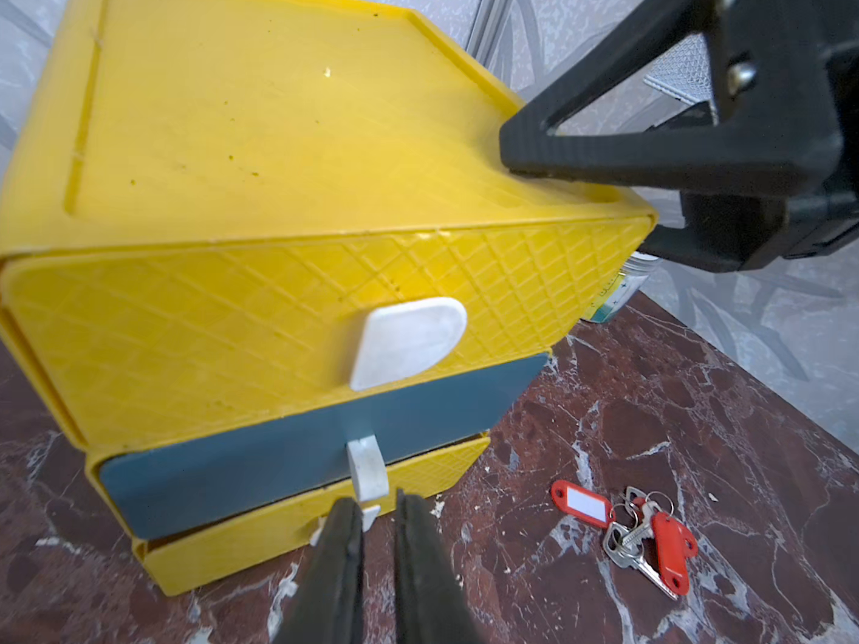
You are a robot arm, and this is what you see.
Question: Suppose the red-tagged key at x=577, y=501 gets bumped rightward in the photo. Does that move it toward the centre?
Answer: no

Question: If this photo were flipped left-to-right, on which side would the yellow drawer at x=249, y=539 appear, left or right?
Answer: right

